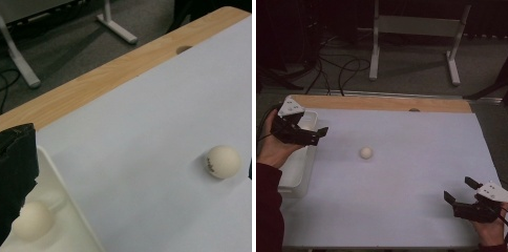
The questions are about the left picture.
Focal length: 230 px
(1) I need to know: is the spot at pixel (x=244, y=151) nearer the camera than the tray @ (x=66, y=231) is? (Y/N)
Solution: N.
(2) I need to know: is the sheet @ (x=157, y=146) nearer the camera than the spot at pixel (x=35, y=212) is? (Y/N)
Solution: N.
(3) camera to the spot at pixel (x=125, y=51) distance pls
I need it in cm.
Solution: It's roughly 155.5 centimetres from the lens.
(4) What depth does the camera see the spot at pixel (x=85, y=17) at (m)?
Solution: Maybe 1.891 metres.
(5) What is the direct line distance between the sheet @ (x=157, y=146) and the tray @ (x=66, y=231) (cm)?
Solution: My estimate is 15.7 centimetres.
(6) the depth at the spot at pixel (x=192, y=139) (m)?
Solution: Roughly 0.323 metres.
